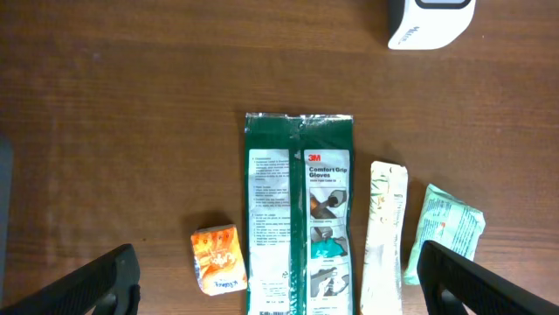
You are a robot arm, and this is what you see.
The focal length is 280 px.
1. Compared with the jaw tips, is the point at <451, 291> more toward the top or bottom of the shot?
Bottom
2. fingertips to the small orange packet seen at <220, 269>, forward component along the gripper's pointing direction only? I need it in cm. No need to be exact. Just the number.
17
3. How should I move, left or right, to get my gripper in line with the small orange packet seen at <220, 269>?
left
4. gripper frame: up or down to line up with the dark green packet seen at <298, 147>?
down
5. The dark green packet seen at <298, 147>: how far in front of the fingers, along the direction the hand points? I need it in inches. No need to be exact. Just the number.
10
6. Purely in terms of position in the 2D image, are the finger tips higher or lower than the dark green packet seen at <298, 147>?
Lower
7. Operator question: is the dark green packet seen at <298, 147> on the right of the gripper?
Yep
